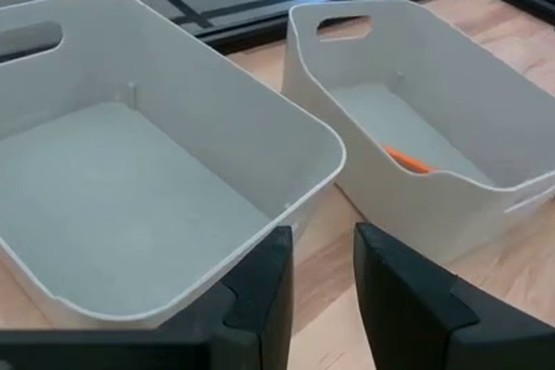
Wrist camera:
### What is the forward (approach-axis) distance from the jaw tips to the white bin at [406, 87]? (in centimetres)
About 30.0cm, forward only.

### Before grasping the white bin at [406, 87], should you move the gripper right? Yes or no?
Yes.

